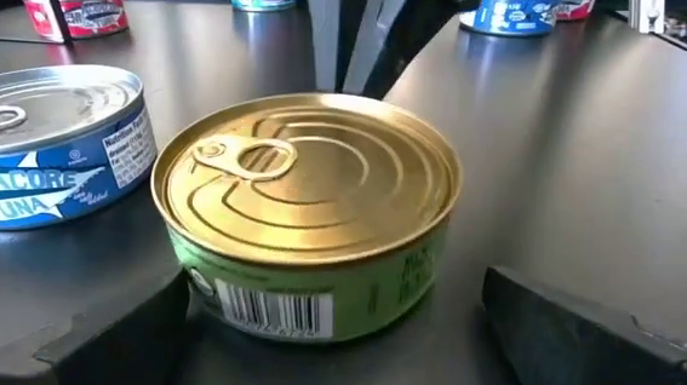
The distance separating the gold-lidded can seen at (305,182) from the fingertips is 3.0 centimetres.
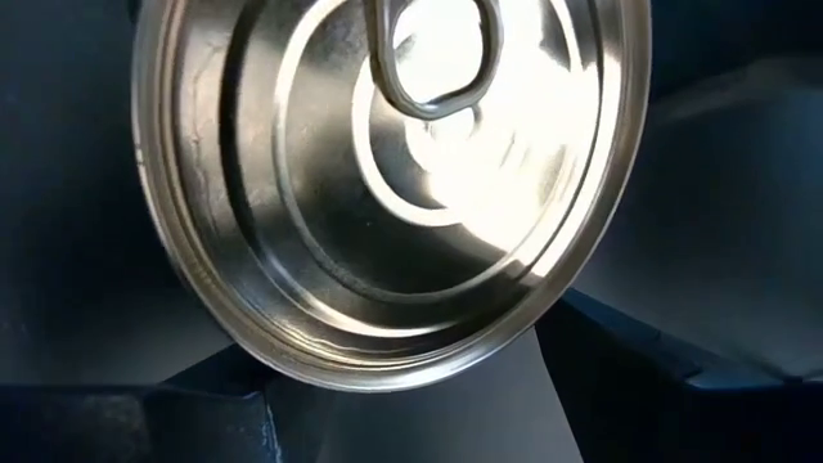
The distance separating the lid from the fingertips is 3.5 centimetres.
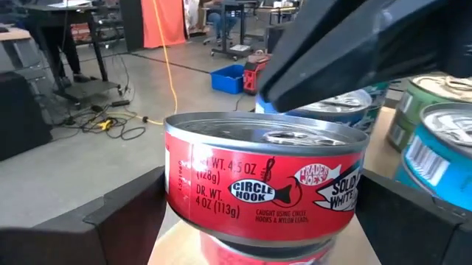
The distance separating the tin seen at (262,175) from the fingertips is 3.8 centimetres.
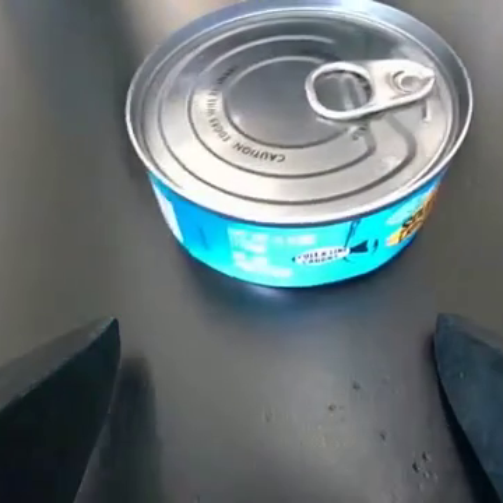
The distance separating the can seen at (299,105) from the fingertips is 5.5 centimetres.
